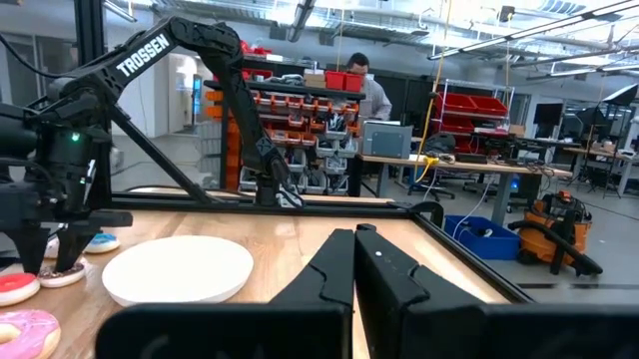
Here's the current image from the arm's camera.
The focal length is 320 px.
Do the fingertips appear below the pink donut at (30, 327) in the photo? Nope.
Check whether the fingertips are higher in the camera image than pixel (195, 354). Yep.
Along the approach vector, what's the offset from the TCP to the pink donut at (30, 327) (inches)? 5.6 in more.
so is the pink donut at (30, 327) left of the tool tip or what Yep.
